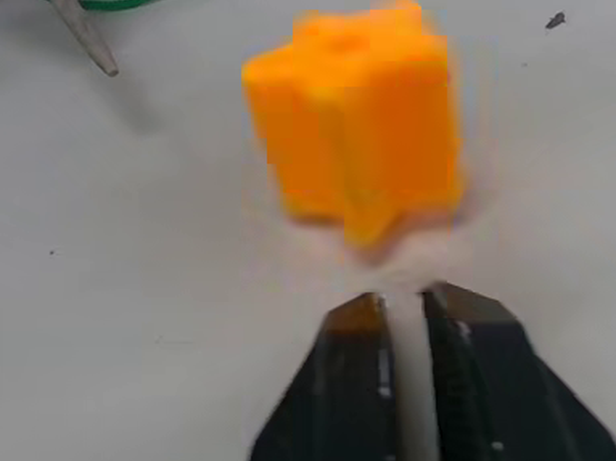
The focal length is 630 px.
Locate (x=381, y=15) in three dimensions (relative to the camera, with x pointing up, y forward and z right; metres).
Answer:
(0.035, 0.103, 0.012)

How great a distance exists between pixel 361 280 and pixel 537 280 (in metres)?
0.030

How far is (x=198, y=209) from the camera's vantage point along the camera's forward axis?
0.124m

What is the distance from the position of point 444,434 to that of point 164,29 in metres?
0.131

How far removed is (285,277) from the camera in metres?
0.111

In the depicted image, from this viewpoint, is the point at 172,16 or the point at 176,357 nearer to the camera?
the point at 176,357

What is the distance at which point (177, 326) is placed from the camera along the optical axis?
0.352 ft

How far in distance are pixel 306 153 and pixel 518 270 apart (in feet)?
0.133

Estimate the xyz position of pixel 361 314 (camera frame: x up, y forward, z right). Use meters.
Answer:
(-0.012, 0.092, 0.008)

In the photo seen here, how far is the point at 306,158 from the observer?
0.103m

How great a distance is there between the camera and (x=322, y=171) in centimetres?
10.3

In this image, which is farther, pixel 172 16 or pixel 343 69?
pixel 172 16

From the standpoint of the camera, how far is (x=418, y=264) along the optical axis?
0.108 metres

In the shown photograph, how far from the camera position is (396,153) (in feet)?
0.322

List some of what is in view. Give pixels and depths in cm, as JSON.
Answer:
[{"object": "orange block", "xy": [356, 116], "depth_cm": 9.3}]

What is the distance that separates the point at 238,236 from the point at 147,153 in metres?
0.033

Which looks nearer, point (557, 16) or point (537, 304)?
point (537, 304)

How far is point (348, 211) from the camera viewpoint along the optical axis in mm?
105
